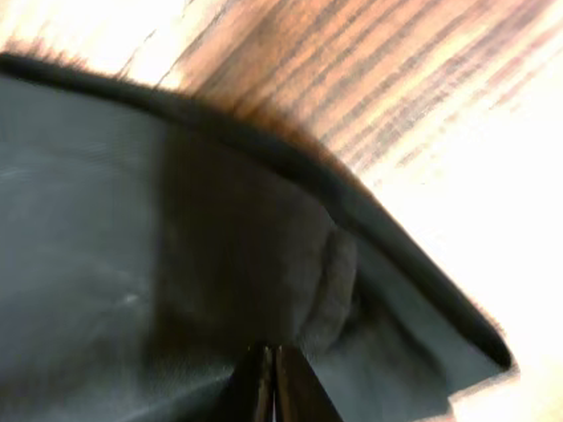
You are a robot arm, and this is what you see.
(1) is pixel 39,315 closer than 200 millimeters to the camera
Solution: Yes
(2) Estimate how far from the lens pixel 221,250 is. Answer in mm.
Solution: Approx. 133 millimeters
(3) At what distance from the camera does pixel 547,356 appear? Answer in mm.
Solution: Approx. 151 millimeters
(4) At what distance from the camera does pixel 29,276 appear? Answer in mm.
Solution: Approx. 144 millimeters
